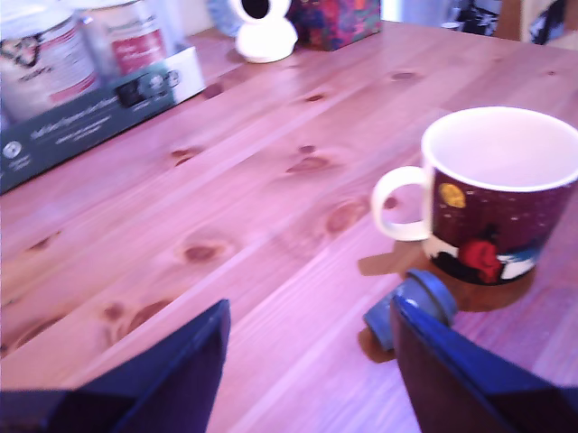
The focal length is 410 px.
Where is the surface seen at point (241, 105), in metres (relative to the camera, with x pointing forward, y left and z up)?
(0.481, 0.054, 0.130)

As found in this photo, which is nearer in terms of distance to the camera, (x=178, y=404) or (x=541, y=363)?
(x=178, y=404)

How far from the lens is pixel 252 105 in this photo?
47.8 cm

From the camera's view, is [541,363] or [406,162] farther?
[406,162]

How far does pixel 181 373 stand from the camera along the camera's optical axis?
95 millimetres

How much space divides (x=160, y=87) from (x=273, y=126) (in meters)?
0.147

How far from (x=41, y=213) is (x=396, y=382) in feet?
1.077

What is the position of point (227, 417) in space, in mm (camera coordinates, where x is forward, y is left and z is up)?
(212, 31, -103)

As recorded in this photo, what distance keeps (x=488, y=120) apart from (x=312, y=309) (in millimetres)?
157

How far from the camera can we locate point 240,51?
581 mm

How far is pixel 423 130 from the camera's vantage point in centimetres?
39.3

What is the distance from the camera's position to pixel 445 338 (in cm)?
9.9

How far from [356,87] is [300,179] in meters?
0.184

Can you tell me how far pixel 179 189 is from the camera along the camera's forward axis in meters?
0.370

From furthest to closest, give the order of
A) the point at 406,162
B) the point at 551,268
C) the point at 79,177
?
the point at 79,177
the point at 406,162
the point at 551,268

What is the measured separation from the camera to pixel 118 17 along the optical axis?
0.417 meters

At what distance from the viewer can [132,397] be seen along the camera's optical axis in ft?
0.248

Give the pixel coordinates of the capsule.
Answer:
(386, 316)
